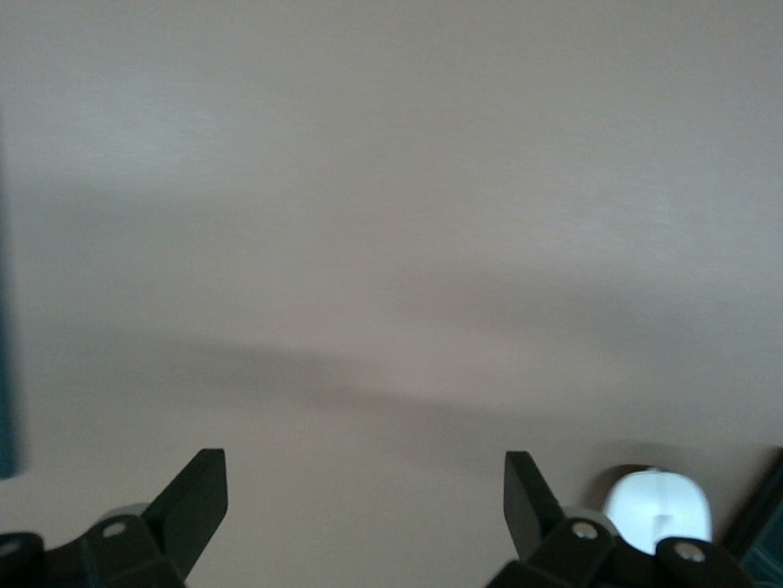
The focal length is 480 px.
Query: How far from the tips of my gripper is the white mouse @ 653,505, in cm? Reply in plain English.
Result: 18.2 centimetres, roughly.
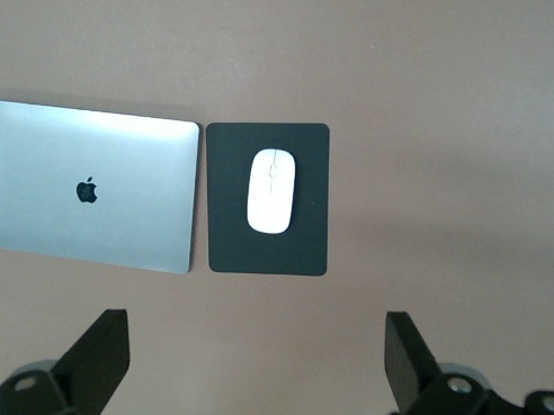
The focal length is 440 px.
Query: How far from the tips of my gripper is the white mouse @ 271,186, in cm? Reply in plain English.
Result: 40.3 centimetres, roughly.
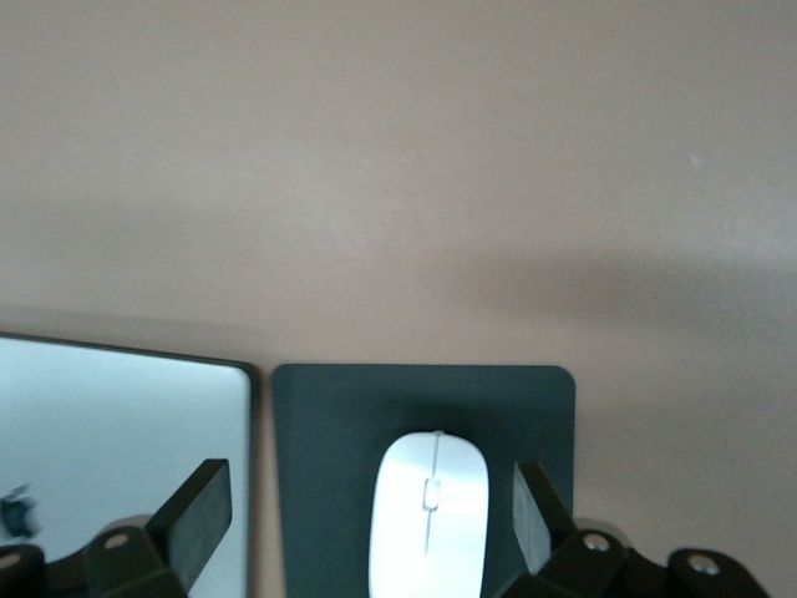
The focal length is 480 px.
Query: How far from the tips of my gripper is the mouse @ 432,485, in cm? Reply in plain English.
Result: 8.6 centimetres, roughly.
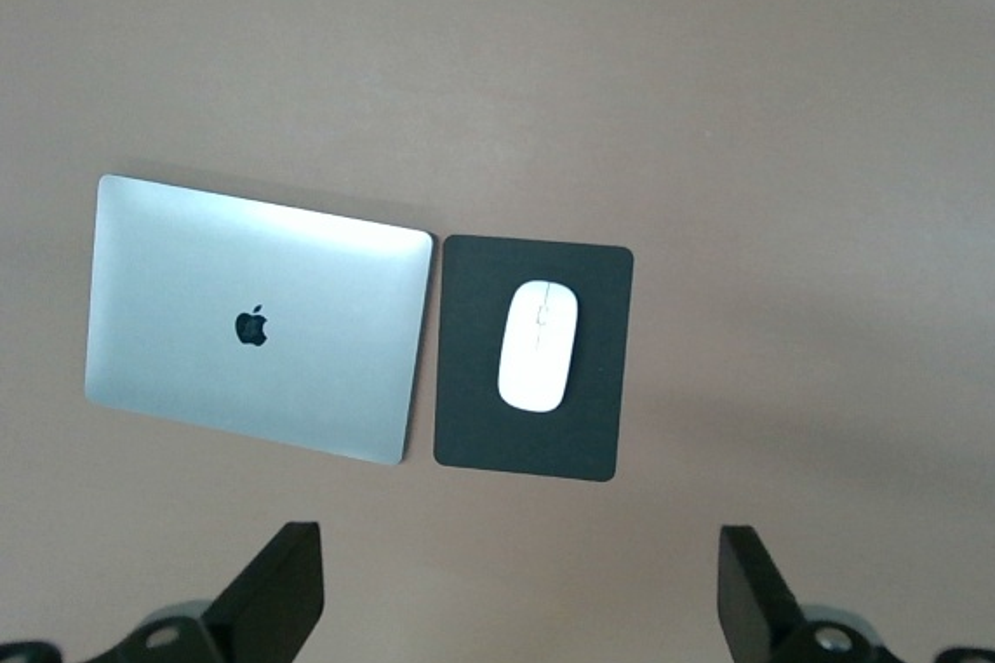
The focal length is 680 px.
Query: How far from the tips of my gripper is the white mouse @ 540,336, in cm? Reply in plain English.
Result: 40.1 centimetres, roughly.
